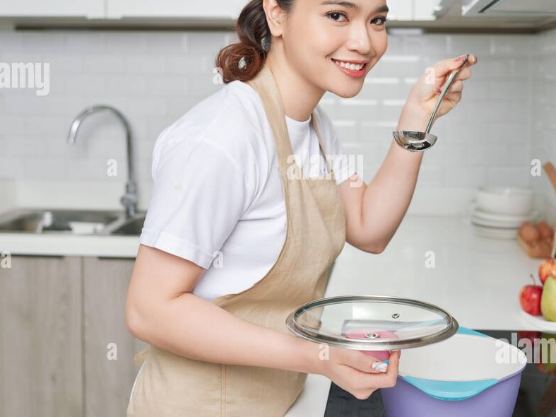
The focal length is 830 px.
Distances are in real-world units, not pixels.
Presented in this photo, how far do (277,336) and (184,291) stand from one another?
0.15 meters

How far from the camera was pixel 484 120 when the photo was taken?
3.07 meters

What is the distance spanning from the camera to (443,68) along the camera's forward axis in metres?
1.45

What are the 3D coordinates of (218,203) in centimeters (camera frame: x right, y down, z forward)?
(-8, -1, 116)

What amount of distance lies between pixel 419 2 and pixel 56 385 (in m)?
1.63

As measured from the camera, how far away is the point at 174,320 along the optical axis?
1159mm

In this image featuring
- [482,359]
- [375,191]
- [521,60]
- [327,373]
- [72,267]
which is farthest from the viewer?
[521,60]

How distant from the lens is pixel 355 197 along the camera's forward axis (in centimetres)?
165

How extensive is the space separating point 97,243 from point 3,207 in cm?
81

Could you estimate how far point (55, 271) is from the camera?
2.56m

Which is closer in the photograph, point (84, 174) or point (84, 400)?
point (84, 400)

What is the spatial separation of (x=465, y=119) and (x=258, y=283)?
1977 mm

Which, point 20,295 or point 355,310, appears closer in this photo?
point 355,310

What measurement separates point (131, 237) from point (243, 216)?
50.5 inches

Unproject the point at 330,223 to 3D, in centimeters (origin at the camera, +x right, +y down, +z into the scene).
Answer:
(9, 3, 140)

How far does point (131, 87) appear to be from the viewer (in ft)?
10.3

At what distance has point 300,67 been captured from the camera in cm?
130

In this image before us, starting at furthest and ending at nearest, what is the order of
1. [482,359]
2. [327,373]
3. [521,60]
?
[521,60] → [482,359] → [327,373]

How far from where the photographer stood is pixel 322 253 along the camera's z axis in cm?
135

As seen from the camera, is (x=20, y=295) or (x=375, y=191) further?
(x=20, y=295)

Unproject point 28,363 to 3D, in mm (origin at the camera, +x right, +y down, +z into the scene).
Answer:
(-758, 473, 2596)

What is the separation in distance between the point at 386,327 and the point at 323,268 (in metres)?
0.26

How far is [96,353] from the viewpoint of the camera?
8.42 ft
